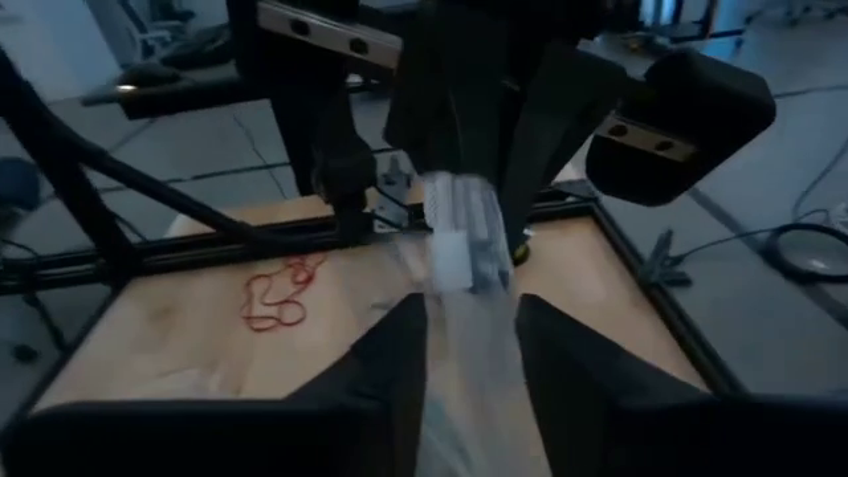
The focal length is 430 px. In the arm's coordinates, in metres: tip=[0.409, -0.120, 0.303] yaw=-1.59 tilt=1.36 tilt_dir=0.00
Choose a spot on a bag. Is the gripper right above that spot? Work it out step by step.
Bag: pixel (463, 265)
Spot straight below the gripper: (469, 326)
Offset right in the image ≈ 0.000 m
Offset up in the image ≈ 0.012 m
Image right, in the arm's axes = (cos(yaw), sin(yaw)) = (cos(-1.59), sin(-1.59)) = (-0.019, -1.000)
Image up, in the arm's axes = (-sin(yaw), cos(yaw)) = (1.000, -0.019)
Move = offset right * image right + offset up * image up = 0.000 * (-0.019, -1.000) + 0.012 * (1.000, -0.019) = (0.012, 0.000) m
New position = tip + move = (0.409, -0.120) + (0.012, 0.000) = (0.421, -0.120) m
Length of the move = sqrt(0.012^2 + 0.000^2) = 0.012 m
Lined up (within 0.02 m)? 0.012 < 0.02, so yes
